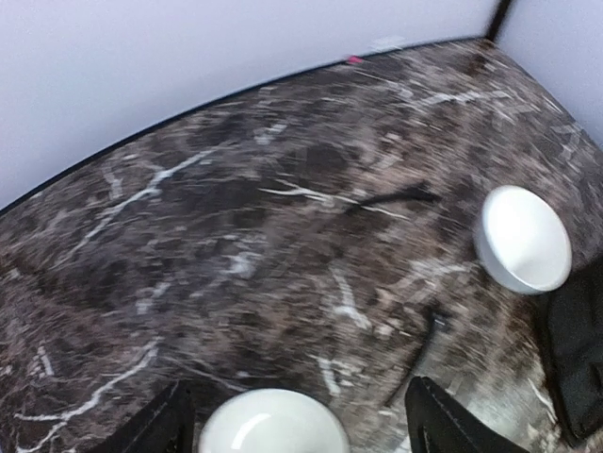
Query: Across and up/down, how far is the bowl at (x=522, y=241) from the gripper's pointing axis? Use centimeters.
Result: right 26.5cm, down 5.5cm
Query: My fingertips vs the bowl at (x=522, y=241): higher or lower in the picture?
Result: lower
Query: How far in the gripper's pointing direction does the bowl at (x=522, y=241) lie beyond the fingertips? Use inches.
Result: 8.6in
